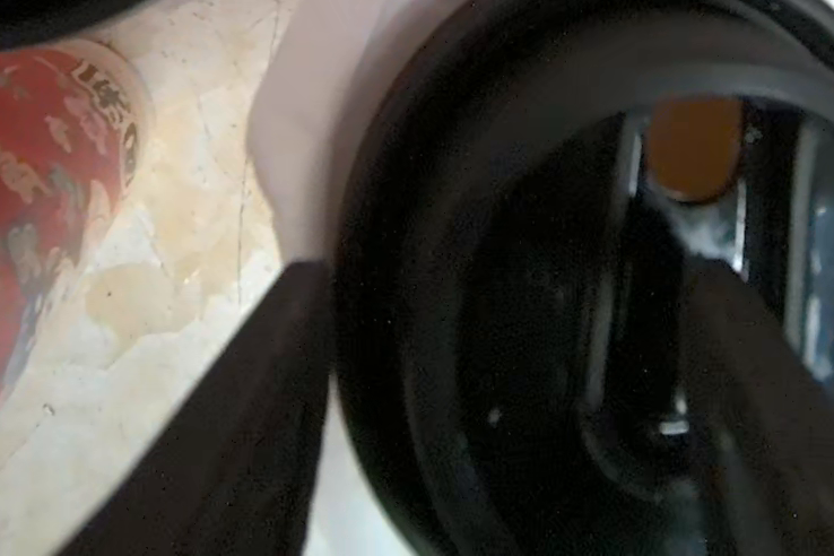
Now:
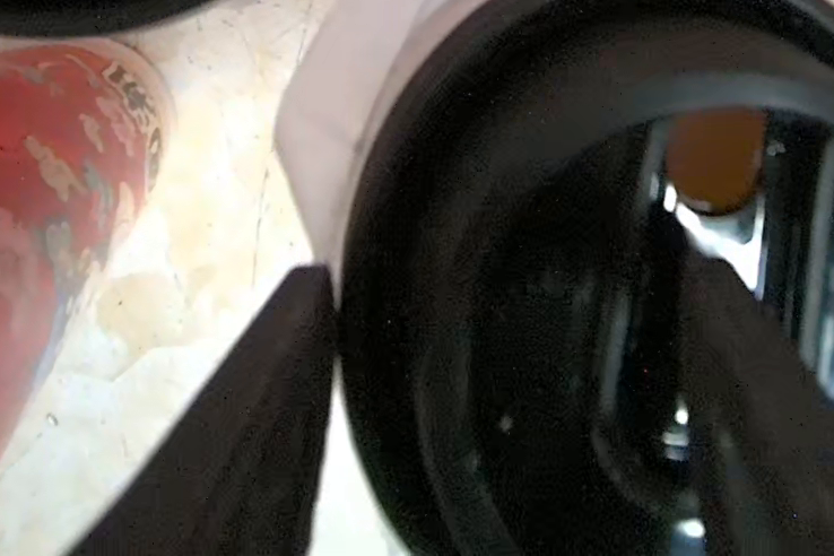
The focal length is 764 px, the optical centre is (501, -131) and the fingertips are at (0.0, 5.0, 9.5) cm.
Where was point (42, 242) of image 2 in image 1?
[4, 245]
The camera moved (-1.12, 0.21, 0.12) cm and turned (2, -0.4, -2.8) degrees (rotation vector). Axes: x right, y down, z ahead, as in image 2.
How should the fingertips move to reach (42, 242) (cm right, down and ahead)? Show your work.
In image 1: (4, 245)
Lens distortion: small
Without the rotation = (4, 245) rotated by (-2, 0.4, 2.8) degrees = (-16, 252)
Parallax in x = -16 − 42 = -58 px
Pixels from centre = -16 − 501 = -517 px
Depth = (focal length × move right − pixels from centre × move ahead) ÷ parallax = (764 × (-1.12) − (-517) × 0.12) ÷ (-58) = (-855.68 − (-62.04)) ÷ (-58) = -793.64 ÷ (-58) = 13.7 cm
Right of the camera ≈ -8.3 cm
Down from the camera ≈ 6.3 cm
Offset = (right, down, depth) − fingertips = (-8.3, 6.3, 13.7) − (0.0, 5.0, 9.5) = (-8.3, 1.3, 4.2) cm
Between the fingers? no
